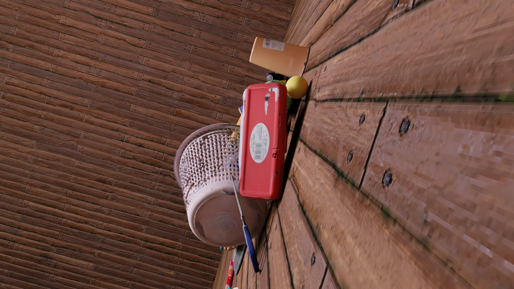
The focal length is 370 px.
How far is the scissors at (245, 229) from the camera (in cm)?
64.3
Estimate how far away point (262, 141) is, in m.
0.615
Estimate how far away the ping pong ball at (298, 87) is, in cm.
64.9
